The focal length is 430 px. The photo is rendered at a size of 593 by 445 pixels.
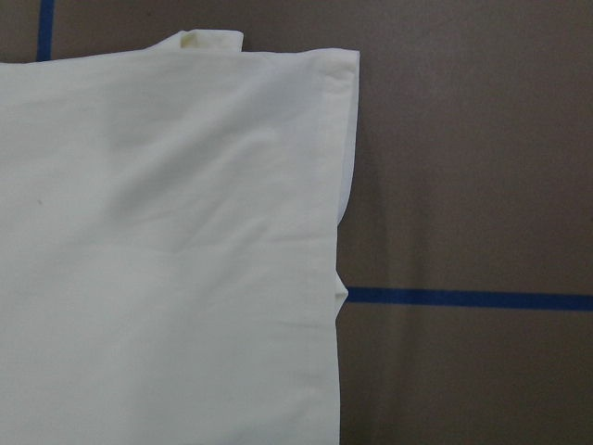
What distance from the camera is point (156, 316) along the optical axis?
0.270m

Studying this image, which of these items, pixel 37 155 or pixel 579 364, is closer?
pixel 579 364

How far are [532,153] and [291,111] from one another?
0.506ft

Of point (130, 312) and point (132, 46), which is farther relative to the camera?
point (132, 46)

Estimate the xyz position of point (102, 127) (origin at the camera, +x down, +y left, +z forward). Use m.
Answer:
(-0.061, 0.126, 0.277)

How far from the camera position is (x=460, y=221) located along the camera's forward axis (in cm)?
27.0

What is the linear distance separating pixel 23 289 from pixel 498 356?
0.307 meters

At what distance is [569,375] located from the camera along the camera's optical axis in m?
0.261

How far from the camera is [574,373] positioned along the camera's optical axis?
260mm

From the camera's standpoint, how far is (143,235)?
0.903 feet

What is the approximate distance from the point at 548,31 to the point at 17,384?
1.356 ft

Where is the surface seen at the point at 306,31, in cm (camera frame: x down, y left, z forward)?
(-12.6, -0.6, 28.5)

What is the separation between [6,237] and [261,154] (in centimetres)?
17.9

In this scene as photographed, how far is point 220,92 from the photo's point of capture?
27.4 centimetres

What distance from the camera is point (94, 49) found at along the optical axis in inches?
11.66

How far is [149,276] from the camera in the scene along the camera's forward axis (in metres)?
0.273

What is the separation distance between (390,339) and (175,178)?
0.559 ft

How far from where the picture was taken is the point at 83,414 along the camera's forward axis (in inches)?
10.72

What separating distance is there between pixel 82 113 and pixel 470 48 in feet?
0.837

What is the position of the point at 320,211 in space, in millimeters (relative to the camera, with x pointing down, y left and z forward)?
(-6, -14, 264)
